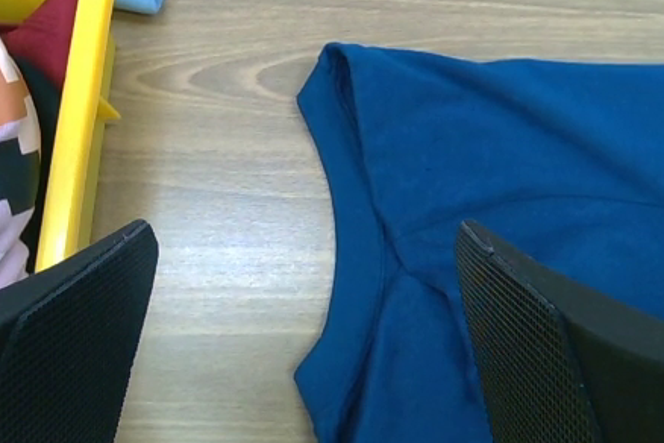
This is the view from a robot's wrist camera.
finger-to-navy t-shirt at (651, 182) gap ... 231 millimetres.
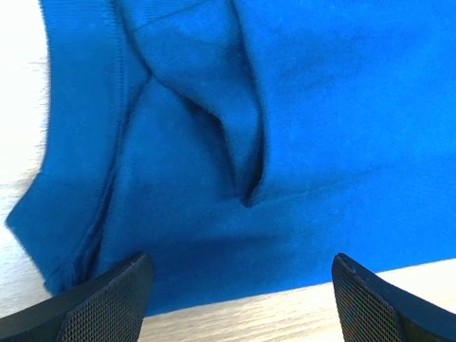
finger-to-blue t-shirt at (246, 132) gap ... 54 millimetres.
